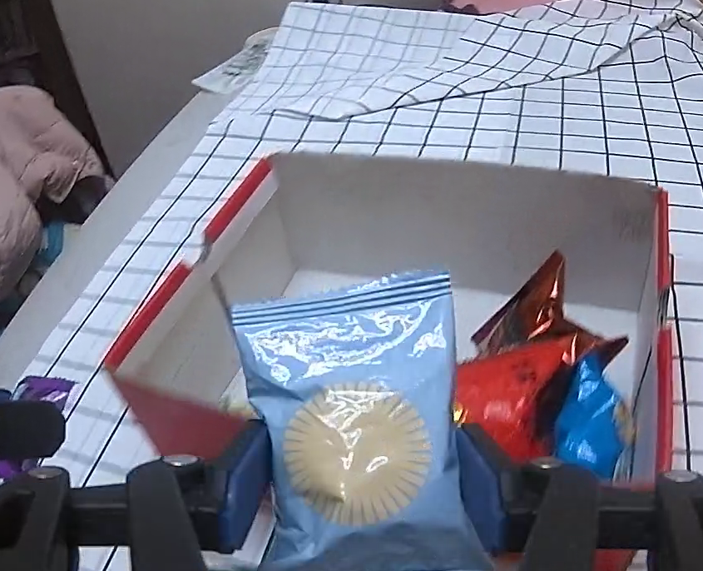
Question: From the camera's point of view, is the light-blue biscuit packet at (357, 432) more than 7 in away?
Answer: No.

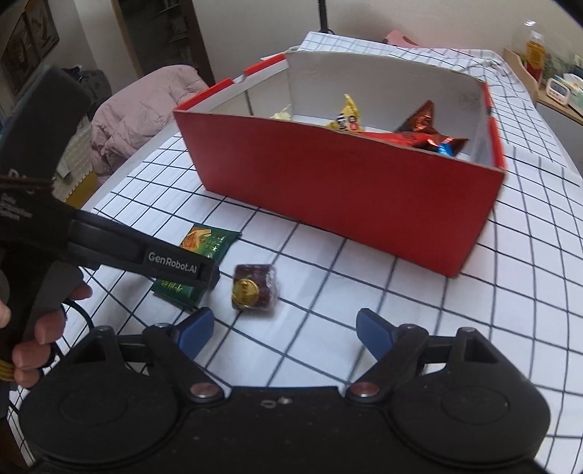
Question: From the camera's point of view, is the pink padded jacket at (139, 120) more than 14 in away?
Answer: Yes.

